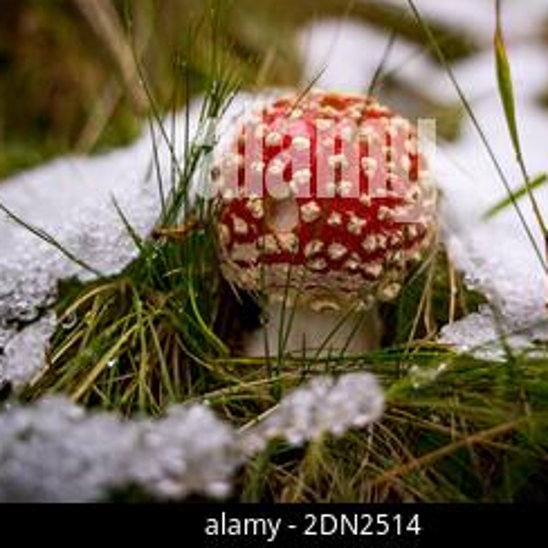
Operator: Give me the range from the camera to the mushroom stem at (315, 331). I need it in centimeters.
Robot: It's about 30.1 cm away.
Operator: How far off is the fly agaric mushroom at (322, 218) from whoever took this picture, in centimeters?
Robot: Close to 27.0 cm.
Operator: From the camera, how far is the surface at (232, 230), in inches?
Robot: Depth: 10.9 in.
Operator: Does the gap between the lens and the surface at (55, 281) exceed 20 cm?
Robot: yep
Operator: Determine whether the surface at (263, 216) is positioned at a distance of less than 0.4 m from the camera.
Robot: yep
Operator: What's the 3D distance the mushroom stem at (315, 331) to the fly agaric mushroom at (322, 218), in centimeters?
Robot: approx 4.5 cm
